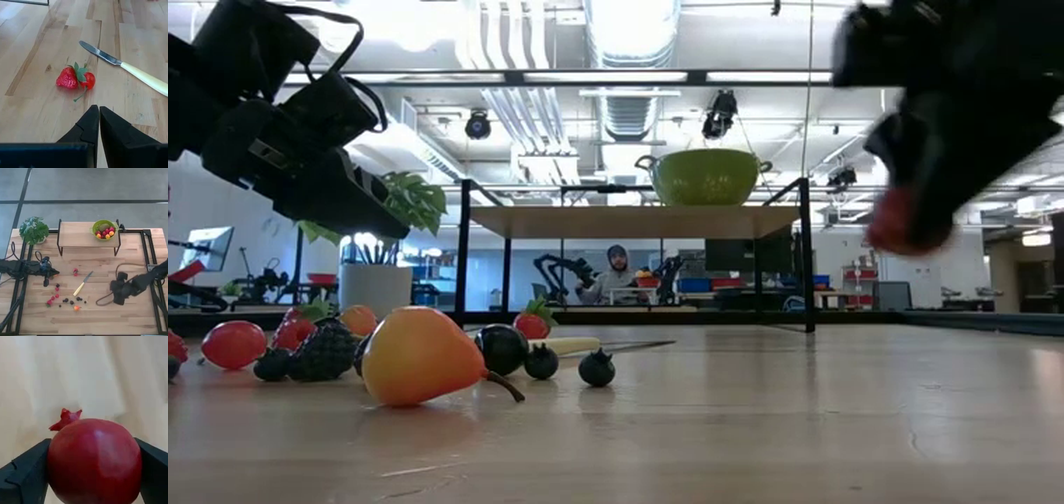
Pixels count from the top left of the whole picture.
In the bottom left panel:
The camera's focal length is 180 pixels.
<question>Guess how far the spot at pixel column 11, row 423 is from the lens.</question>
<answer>0.160 m</answer>
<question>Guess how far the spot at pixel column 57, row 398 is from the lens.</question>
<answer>0.168 m</answer>
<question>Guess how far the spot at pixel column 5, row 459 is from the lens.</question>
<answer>0.157 m</answer>
